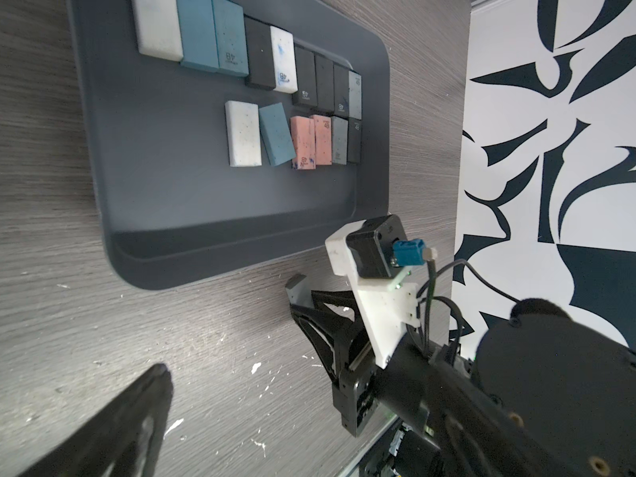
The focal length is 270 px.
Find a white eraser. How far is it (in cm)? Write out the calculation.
Location: (156, 20)
Edge pixels: (137, 33), (179, 27)
Span in pixels = √((179 - 137)² + (33 - 27)²) = 42 px
Real span ≈ 2.6 cm
Distance = focal length × real span / span in pixels = 270 × 2.6 / 42 = 16.7 cm
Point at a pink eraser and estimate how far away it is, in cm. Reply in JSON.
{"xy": [322, 125], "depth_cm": 26.5}
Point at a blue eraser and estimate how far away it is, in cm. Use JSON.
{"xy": [275, 130], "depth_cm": 22.5}
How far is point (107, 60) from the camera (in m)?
0.157
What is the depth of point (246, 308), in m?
0.239
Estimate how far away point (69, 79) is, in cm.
14.8
